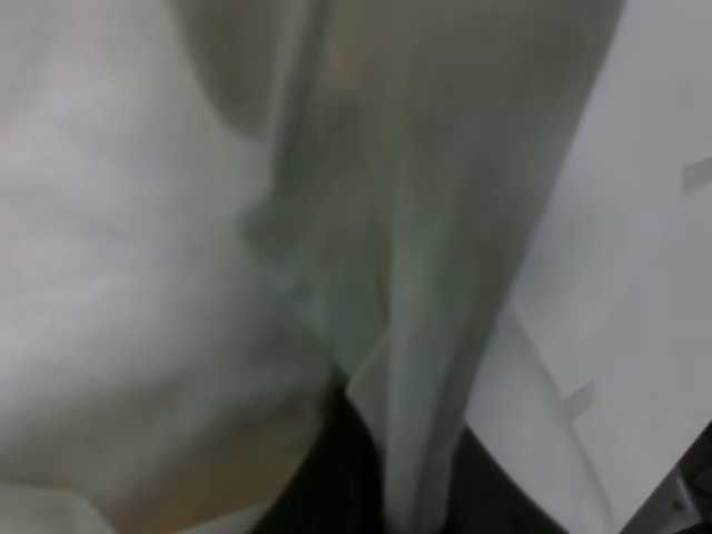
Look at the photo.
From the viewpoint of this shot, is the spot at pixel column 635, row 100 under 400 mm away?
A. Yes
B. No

A.

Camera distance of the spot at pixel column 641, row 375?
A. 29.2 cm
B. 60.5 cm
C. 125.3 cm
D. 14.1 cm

A.

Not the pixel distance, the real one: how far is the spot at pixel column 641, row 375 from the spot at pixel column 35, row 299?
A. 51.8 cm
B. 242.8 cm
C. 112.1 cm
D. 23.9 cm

D.

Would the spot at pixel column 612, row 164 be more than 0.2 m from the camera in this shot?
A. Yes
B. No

A.

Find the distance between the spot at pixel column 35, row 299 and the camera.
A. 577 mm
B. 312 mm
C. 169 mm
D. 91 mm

C.

